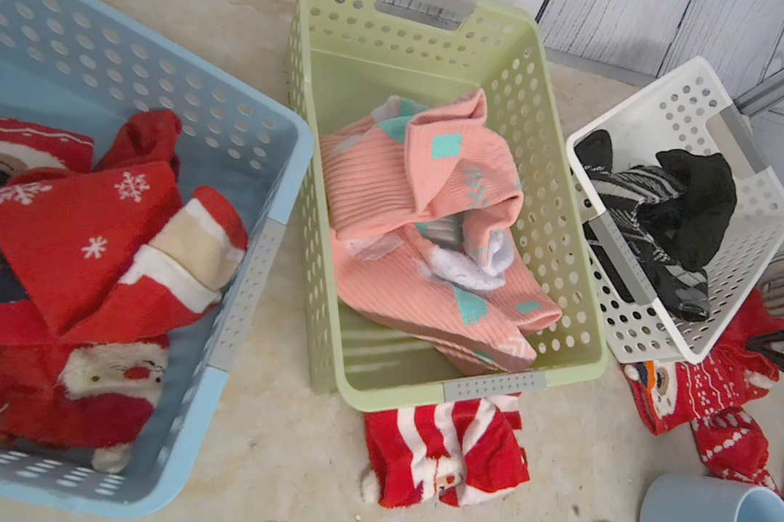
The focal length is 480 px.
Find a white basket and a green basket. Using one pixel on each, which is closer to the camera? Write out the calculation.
White basket: pixel (683, 114), depth: about 56.9 cm
Green basket: pixel (365, 53), depth: about 41.2 cm
Comparison: 41.2 < 56.9
Closer to the camera: green basket
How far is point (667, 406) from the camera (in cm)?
47.8
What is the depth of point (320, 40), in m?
0.39
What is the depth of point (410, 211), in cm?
31.5
